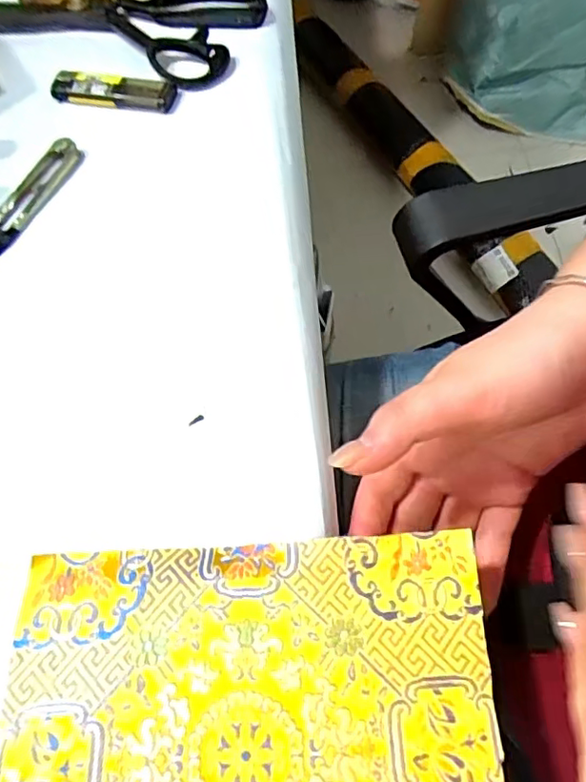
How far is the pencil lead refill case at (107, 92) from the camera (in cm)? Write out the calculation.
Endpoints: (52, 84), (176, 99)
True span ≈ 8.3 cm
Apparent span = √((176 − 52)² + (99 − 84)²) = 125 px
Focal length ≈ 580 px
Distance = focal length × true span ÷ apparent span = 580 × 8.3 ÷ 125 = 38.5 cm
